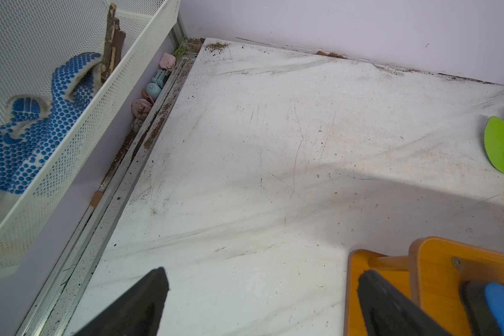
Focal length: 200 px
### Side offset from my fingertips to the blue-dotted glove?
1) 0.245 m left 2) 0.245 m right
1) 0.245 m left

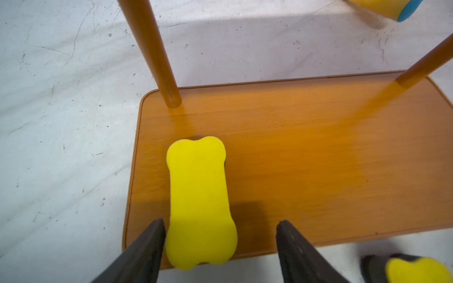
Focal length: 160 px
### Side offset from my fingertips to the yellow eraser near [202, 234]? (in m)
0.012 m left

